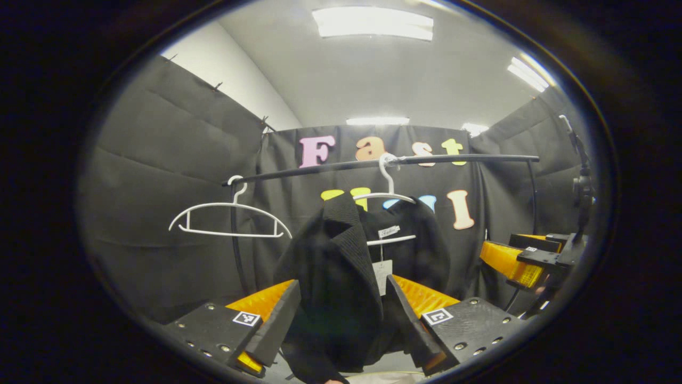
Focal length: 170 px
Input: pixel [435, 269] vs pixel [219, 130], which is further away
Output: Pixel [219, 130].
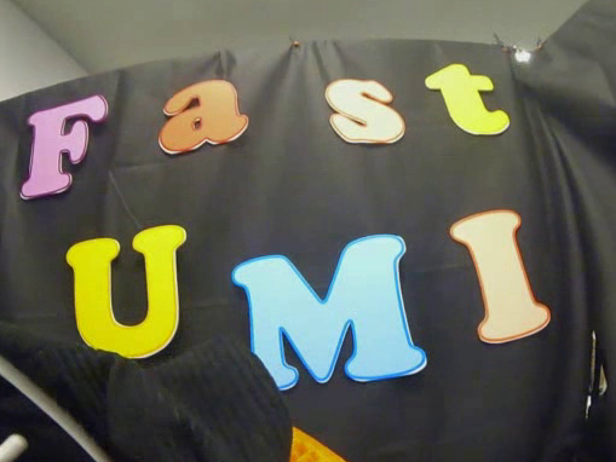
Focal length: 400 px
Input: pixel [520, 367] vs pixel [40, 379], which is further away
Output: Pixel [520, 367].
